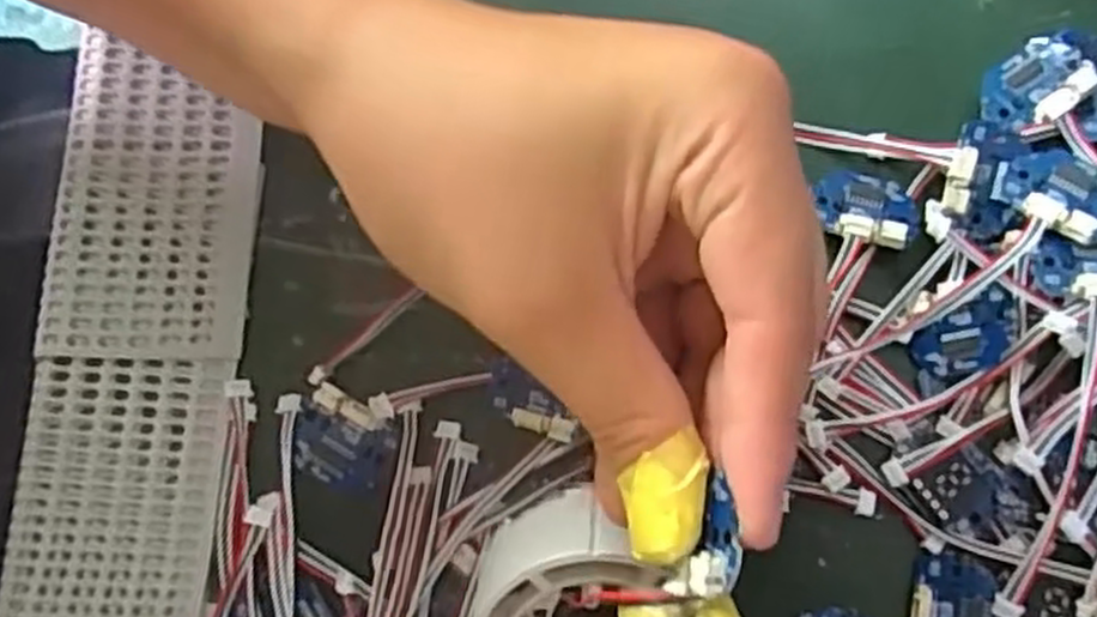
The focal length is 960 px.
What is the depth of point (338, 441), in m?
0.244
